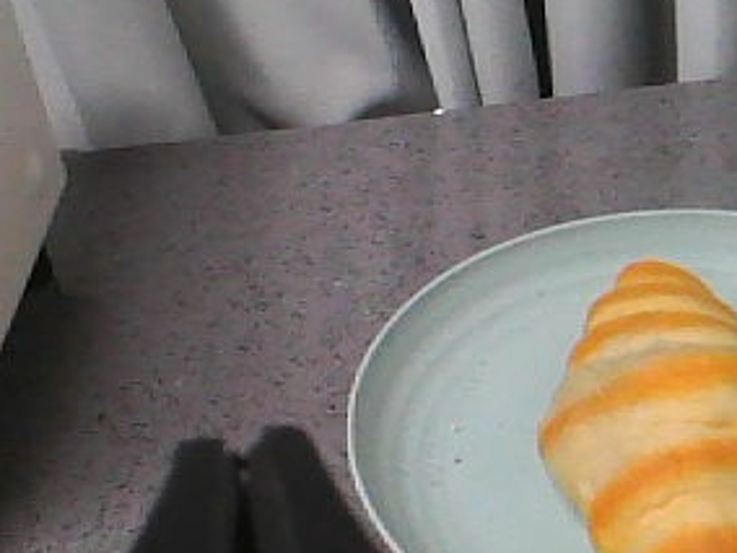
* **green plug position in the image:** Not visible.
* **pale green plate (x, y):** (452, 447)
* **farther one between the spot at (84, 395) and the spot at (268, 466):** spot at (84, 395)
